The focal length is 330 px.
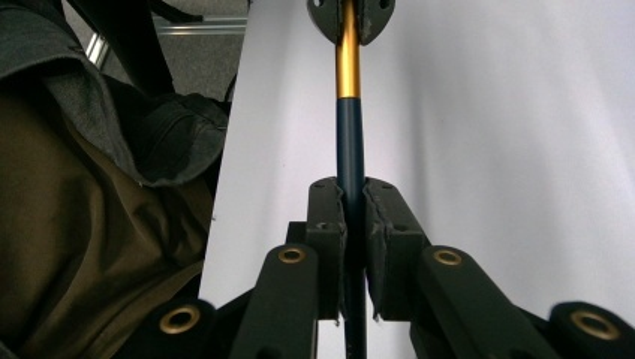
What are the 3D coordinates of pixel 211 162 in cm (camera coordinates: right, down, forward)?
(-9.4, -1.6, 29.3)

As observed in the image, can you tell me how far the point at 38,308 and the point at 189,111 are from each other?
19.8 cm

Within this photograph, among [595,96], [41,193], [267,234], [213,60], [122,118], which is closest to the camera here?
[267,234]

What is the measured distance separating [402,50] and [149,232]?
26.4 cm

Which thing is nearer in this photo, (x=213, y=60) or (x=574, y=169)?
(x=574, y=169)

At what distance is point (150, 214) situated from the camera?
0.952 ft

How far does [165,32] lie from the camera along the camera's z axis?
1.066 m

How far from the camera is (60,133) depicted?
0.268 meters

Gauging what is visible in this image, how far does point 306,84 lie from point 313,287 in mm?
209

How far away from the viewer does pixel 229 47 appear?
3.336 feet

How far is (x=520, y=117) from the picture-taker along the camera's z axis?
0.737ft

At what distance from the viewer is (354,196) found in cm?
9.9

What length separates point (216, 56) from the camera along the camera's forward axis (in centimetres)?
100.8

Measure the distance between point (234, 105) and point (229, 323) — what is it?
206mm

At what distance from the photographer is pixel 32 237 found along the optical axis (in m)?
0.241

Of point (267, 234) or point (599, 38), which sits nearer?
point (267, 234)

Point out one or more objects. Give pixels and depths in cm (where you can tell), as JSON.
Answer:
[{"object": "blue handle", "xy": [352, 138], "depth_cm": 9.7}, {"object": "gold ferrule", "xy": [345, 63]}]

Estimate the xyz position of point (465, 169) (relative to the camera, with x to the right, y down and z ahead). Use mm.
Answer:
(97, -7, 212)
